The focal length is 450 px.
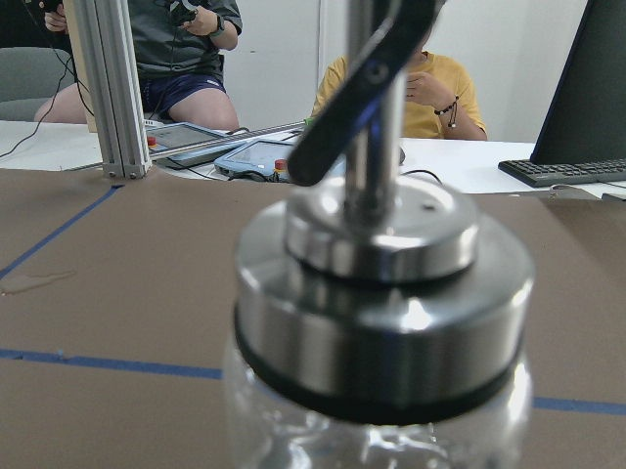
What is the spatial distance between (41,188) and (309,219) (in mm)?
640

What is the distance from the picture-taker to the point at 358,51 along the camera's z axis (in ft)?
0.46

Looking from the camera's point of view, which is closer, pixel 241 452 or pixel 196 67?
pixel 241 452

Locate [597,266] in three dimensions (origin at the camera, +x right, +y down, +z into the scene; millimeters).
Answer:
(309, 36, 493)

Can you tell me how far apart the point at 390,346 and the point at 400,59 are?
3.57 inches

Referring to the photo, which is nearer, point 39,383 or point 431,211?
point 431,211

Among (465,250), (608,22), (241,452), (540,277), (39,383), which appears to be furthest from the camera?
(608,22)

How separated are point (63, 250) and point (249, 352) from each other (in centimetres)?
41.0

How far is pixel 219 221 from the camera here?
0.57 metres

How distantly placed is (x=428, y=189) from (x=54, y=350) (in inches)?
12.74

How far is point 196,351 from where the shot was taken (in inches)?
14.18

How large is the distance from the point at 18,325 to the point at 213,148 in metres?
0.75

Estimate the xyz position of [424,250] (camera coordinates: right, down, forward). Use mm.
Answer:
(38, 6, 156)

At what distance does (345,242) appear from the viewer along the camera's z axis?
0.511 feet

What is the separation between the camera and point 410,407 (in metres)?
0.16

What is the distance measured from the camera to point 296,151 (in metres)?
0.14

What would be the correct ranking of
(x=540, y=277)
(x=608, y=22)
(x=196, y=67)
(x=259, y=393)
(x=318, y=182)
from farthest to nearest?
(x=196, y=67) > (x=608, y=22) > (x=540, y=277) > (x=259, y=393) > (x=318, y=182)

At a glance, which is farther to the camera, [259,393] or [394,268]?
[259,393]

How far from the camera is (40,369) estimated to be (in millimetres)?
338

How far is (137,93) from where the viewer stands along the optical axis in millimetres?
647

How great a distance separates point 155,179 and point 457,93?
110.5 cm

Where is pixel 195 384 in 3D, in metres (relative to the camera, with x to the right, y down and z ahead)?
(-0.087, 0.110, 0.329)

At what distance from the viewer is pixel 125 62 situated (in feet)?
2.01
